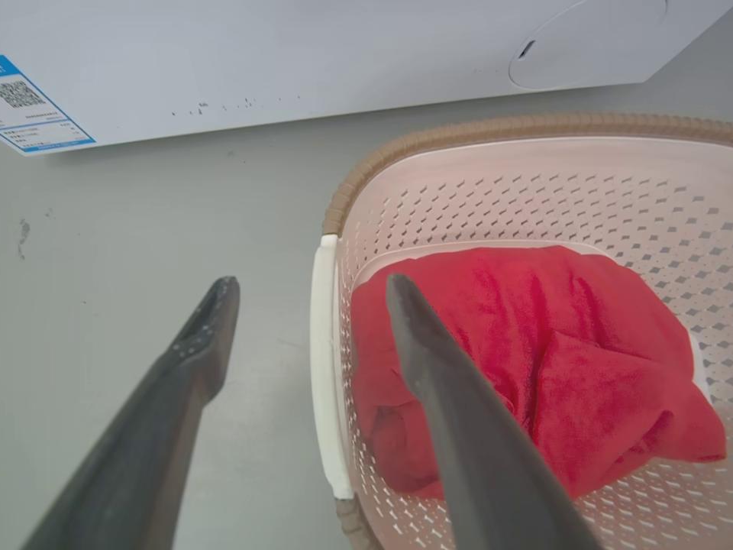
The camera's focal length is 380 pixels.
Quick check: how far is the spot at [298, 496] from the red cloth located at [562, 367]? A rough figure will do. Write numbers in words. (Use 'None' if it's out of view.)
twenty-two centimetres
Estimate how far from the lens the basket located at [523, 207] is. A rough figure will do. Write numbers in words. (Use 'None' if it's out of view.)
thirty-one centimetres
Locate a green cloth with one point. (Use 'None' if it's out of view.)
None
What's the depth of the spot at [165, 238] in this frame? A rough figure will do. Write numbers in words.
thirty-six centimetres
